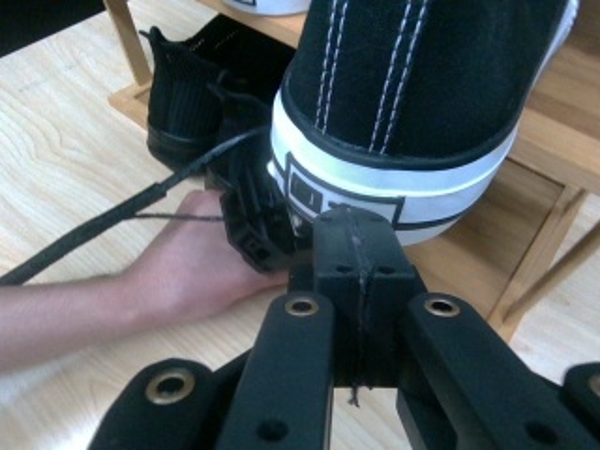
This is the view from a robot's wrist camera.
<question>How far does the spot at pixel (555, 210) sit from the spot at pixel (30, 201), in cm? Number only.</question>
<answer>48.9</answer>
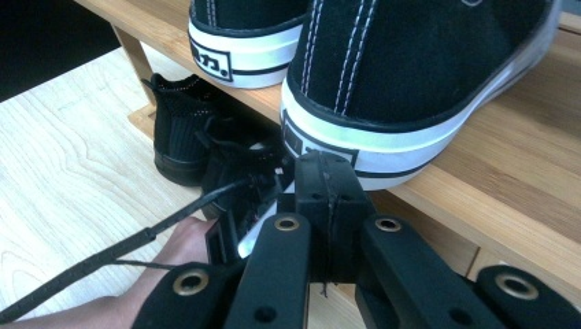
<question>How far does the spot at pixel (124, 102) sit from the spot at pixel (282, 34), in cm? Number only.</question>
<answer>38.0</answer>
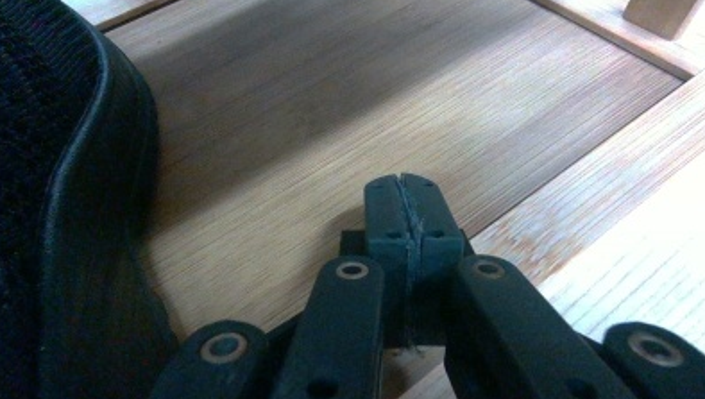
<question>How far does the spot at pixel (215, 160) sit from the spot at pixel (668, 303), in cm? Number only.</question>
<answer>14.2</answer>
